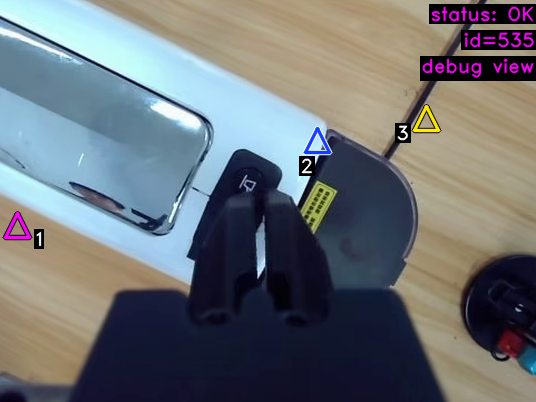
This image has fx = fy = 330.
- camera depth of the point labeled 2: 13.8 cm
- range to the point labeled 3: 33.9 cm
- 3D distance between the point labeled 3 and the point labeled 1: 44.3 cm
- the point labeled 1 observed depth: 34.7 cm
